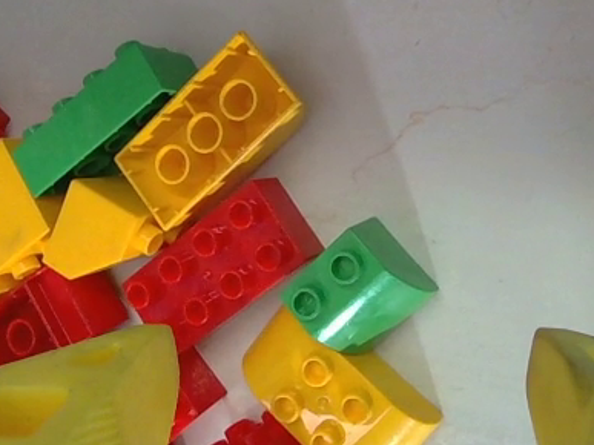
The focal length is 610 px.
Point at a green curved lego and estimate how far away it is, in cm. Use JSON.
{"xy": [356, 281], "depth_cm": 17.2}
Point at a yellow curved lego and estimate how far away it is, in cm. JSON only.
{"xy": [339, 395], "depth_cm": 18.3}
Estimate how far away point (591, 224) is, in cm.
17.9
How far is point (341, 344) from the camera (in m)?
0.180
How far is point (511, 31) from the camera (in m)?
0.186
